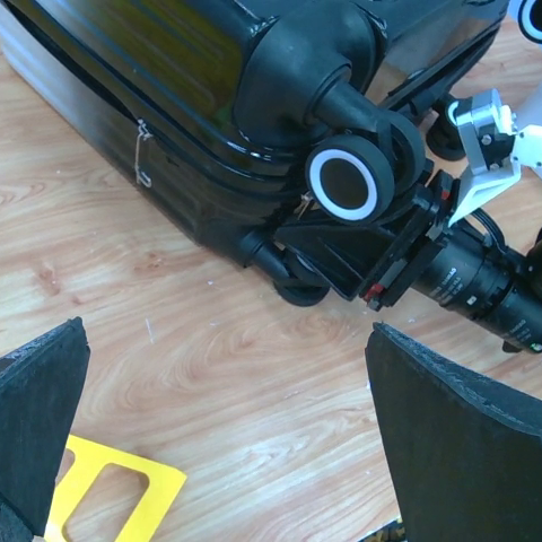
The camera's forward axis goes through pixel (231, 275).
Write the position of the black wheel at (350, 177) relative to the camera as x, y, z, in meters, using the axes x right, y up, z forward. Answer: (0.066, 0.055, 0.272)
